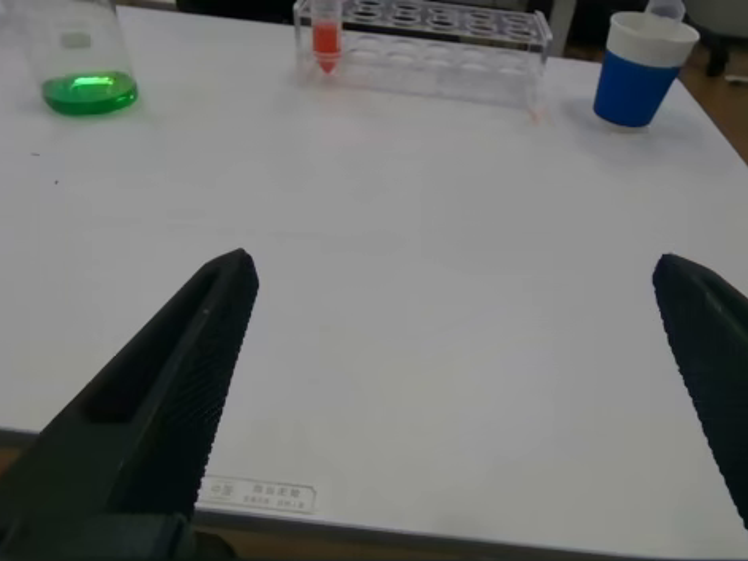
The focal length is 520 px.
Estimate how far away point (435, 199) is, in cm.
38.8
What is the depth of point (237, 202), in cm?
36.2
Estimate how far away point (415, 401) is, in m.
0.26
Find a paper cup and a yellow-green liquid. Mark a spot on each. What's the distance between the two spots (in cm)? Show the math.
Paper cup: at (645, 58), depth ≈ 44.6 cm
Yellow-green liquid: at (100, 92), depth ≈ 42.0 cm
Offset in the image plane ≈ 46.1 cm
Depth offset = 44.6 − 42.0 = 2.6 cm
Straight-line distance = √(offset in the image plane² + depth offset²) = √(46.1² + 2.6²) = 46.2 cm
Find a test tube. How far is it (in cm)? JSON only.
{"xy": [323, 30], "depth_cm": 48.1}
